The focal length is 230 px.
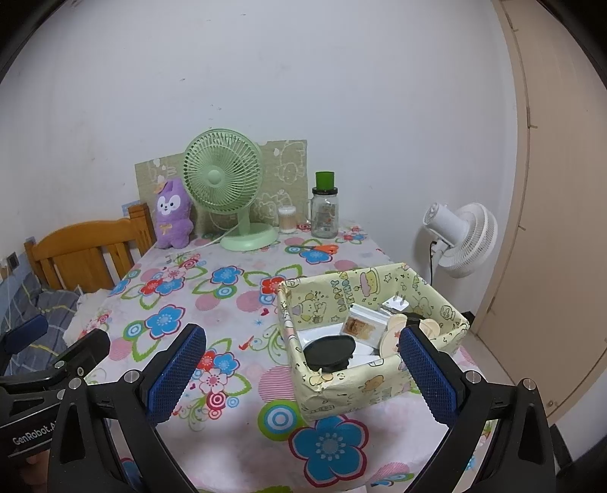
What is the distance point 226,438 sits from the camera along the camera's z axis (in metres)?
0.195

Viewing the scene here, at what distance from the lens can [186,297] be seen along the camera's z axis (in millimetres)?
434

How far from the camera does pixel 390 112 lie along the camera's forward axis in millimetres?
634

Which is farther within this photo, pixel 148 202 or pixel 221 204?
pixel 148 202

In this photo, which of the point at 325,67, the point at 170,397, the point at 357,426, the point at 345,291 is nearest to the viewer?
the point at 170,397

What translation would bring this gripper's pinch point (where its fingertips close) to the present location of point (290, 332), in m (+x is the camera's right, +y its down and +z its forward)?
(-0.012, 0.035, 0.091)

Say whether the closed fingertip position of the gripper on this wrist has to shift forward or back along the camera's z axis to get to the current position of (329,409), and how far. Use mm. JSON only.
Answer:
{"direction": "forward", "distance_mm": 68}

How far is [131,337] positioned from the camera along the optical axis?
32.3 cm

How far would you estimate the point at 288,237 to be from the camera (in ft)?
2.240

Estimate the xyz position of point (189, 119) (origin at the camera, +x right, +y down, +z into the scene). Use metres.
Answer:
(-0.350, -0.441, 0.576)

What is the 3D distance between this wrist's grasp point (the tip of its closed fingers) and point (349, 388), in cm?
9.4

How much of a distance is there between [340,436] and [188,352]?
208 millimetres

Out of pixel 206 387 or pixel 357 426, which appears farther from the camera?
pixel 206 387

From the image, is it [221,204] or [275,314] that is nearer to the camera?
[275,314]

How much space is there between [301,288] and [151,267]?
47.7cm

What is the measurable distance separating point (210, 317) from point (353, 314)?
249mm

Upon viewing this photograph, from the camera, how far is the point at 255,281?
0.481 meters

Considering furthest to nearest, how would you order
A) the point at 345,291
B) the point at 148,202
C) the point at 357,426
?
the point at 148,202 → the point at 345,291 → the point at 357,426

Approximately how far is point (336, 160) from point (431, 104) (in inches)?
17.74

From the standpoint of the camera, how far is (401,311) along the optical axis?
0.955ft

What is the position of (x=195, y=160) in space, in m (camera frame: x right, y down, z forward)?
(-0.246, -0.231, 0.472)

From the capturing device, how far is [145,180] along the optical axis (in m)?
0.639

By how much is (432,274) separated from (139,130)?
114.7cm

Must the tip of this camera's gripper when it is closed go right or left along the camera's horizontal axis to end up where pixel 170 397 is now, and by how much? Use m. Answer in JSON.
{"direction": "left", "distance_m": 0.051}

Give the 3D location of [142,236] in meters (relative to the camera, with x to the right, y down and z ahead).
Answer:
(-0.556, -0.081, 0.681)

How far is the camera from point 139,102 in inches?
19.78

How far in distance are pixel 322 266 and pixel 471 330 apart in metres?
1.290
